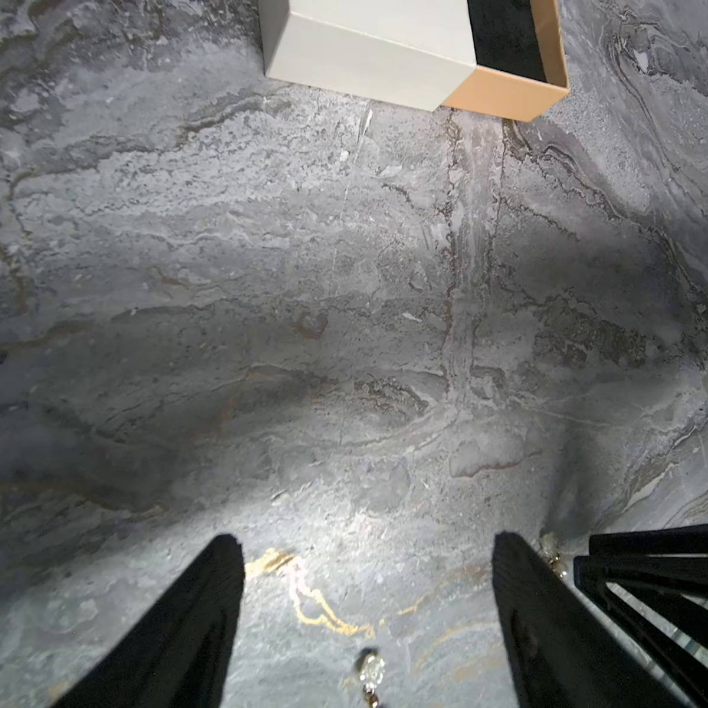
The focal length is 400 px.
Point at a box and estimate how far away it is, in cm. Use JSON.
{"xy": [387, 50], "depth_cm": 16.7}
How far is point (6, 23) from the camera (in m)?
0.132
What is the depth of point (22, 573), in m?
0.121
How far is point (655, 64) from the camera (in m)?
0.349
